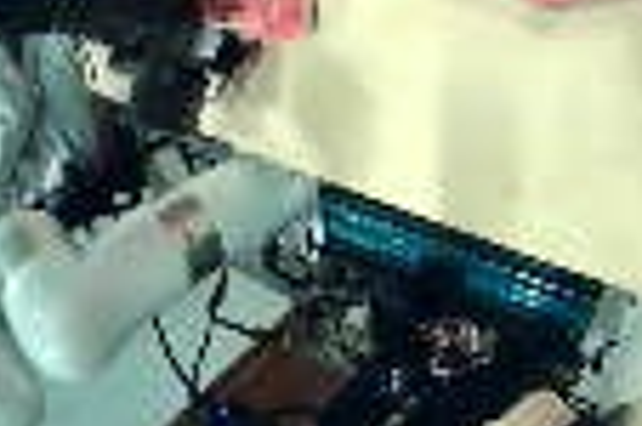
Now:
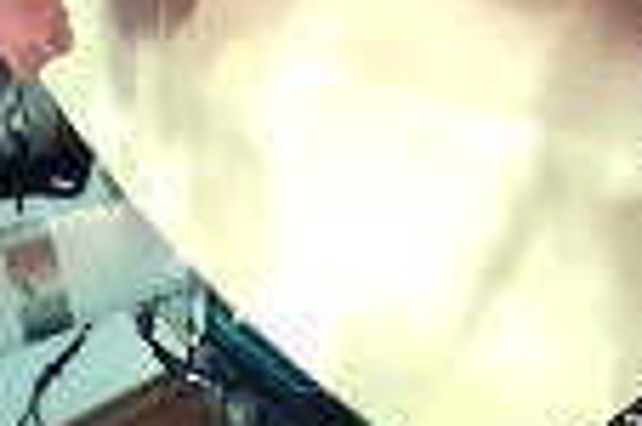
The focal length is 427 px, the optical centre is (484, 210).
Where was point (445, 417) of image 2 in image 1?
[538, 208]
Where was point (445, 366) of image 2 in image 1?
[532, 169]
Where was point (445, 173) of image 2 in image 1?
[507, 40]
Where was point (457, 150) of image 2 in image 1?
[512, 24]
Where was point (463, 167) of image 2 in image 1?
[517, 33]
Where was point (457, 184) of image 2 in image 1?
[516, 45]
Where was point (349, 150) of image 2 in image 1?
[439, 44]
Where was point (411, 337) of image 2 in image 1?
[505, 157]
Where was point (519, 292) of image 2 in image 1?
[569, 101]
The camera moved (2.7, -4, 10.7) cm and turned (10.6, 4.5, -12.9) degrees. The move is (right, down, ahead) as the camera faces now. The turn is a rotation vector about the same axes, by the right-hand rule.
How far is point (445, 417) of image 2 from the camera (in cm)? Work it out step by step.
In image 1: (538, 208)
Lens distortion: too large to triangulate
Depth ≈ 19.5 cm
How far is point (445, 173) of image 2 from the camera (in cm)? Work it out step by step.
In image 1: (507, 40)
Lens distortion: too large to triangulate
Depth ≈ 16.6 cm
